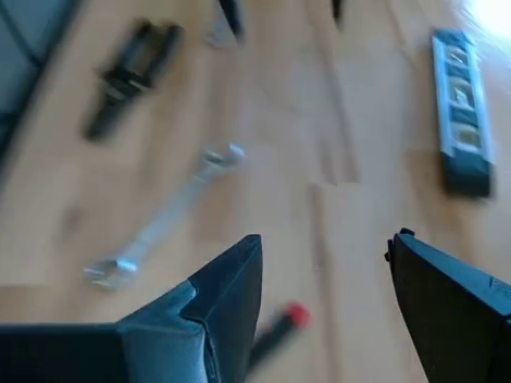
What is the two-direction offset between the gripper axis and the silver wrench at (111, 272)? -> Left 13.2 cm / down 7.7 cm
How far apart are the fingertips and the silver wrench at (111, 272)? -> Around 18.3 cm
